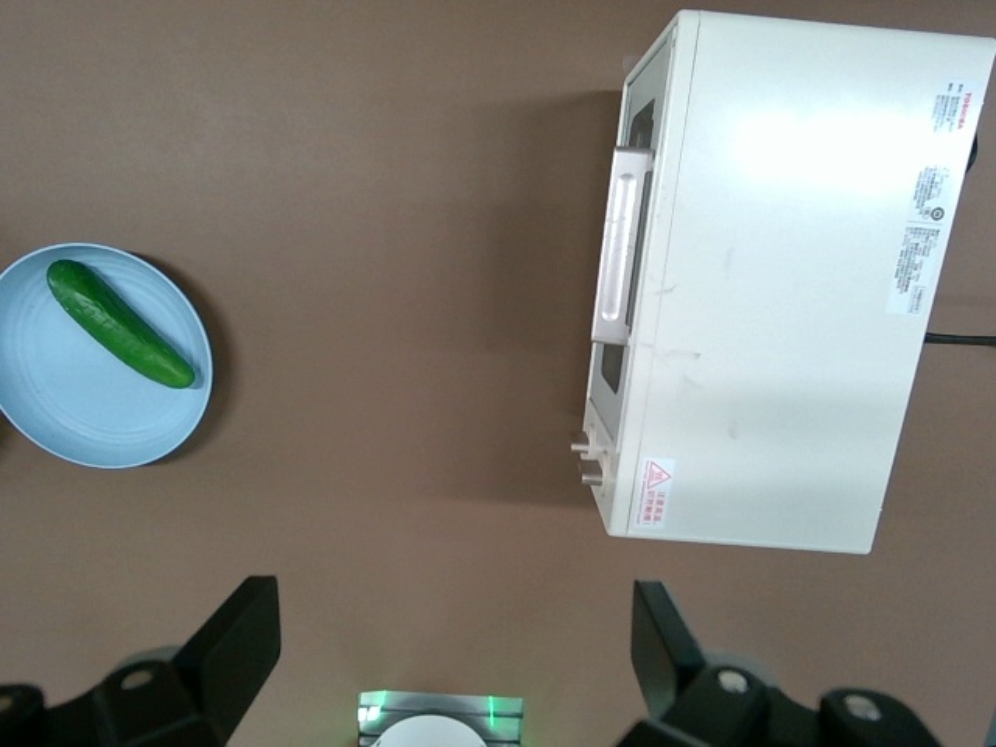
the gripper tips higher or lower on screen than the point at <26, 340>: lower
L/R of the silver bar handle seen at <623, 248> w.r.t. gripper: right
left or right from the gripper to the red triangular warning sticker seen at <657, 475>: right
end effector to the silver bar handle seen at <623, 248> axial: 27.2 centimeters
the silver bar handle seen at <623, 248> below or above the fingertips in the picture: above
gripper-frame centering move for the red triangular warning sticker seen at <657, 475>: right: 11.8 centimeters, down: 5.4 centimeters
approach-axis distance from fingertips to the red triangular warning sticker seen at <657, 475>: 27.2 centimeters
